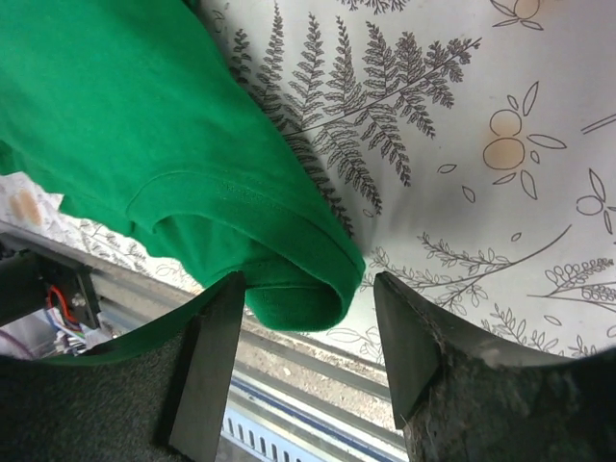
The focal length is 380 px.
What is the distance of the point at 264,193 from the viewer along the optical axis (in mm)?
150

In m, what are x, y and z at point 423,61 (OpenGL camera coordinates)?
(0.040, 0.062, -0.132)

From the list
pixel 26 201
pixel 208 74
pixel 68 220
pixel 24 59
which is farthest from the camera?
pixel 26 201

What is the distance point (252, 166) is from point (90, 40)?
8.9cm

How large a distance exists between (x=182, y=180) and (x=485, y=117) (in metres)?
0.126

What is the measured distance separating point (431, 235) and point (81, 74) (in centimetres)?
17.6

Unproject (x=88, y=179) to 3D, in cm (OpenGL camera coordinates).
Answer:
(-13.8, 3.4, -23.0)

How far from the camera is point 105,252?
0.321 metres

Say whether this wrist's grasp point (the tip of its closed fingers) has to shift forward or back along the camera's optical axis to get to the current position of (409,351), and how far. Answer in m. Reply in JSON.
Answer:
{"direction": "back", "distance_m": 0.051}

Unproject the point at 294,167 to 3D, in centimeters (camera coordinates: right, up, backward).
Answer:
(-0.7, 2.7, -15.3)

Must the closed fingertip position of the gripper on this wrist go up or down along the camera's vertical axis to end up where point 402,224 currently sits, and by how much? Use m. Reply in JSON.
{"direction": "up", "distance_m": 0.023}

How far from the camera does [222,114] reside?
0.496 ft

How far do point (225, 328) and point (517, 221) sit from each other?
0.347 feet

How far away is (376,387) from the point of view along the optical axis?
0.196 m

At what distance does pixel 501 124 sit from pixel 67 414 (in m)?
0.136

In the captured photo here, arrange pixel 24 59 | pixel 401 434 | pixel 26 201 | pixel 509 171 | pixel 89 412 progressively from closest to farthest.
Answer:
pixel 89 412 < pixel 401 434 < pixel 509 171 < pixel 24 59 < pixel 26 201

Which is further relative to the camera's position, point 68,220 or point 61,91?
point 68,220

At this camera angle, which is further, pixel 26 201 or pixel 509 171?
pixel 26 201

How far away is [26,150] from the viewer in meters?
0.263

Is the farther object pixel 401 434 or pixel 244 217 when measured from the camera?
pixel 244 217

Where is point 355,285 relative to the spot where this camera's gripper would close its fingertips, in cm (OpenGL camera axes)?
(1.9, -0.2, -0.8)

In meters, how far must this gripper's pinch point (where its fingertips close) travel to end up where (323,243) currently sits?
0.016

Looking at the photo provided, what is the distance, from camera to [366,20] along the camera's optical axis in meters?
0.138

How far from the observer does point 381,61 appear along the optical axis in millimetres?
140

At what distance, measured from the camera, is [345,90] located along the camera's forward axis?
152 millimetres

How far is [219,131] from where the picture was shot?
0.510 feet

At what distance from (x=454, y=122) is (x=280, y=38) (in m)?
0.083
